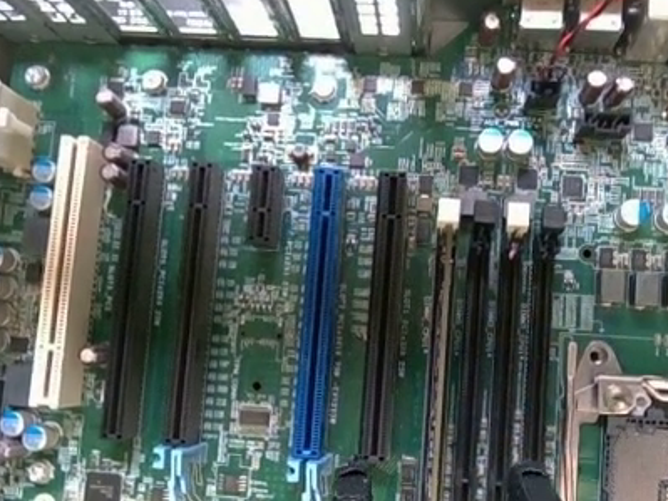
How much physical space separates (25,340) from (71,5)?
0.355 feet

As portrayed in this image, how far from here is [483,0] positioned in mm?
217

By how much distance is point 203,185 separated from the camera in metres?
0.216

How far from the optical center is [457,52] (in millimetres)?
222

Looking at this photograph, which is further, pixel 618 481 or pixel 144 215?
pixel 144 215

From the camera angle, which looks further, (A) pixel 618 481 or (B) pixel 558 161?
(B) pixel 558 161

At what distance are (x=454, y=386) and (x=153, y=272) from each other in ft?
0.343

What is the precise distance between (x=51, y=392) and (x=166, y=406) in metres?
0.034

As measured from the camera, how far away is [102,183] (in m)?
0.225

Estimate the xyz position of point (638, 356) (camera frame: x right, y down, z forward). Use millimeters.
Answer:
(95, 33, 196)

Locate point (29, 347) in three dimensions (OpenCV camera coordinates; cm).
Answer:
(-10.1, 3.3, 22.4)

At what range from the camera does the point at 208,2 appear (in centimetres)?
20.8

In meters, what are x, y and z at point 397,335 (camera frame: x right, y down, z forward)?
(0.020, 0.027, 0.206)

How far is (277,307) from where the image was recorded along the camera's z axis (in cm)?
21.5

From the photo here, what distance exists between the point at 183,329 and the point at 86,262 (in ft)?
0.130

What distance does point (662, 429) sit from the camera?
0.190 meters

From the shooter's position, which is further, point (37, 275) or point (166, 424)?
point (37, 275)

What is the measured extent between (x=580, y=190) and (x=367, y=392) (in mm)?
94

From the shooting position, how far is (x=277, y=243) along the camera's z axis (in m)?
0.216

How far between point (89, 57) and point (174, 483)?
147 millimetres

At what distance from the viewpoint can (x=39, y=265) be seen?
22.7 cm
